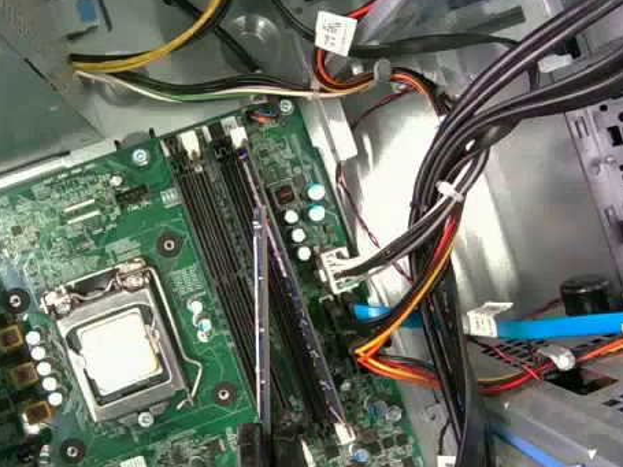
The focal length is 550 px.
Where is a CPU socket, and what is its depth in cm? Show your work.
Position in the image: (117, 327)
Edge pixels: (93, 274), (148, 410)
Span in the image = √((148 − 93)² + (410 − 274)²) = 147 px
Actual span ≈ 6.8 cm
Distance = focal length × actual span ÷ span in the image = 550 × 6.8 ÷ 147 = 25.4 cm
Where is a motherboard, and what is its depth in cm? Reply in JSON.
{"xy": [47, 355], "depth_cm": 25.0}
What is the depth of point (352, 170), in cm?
26.7
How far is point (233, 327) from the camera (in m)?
0.26
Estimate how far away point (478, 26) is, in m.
0.26
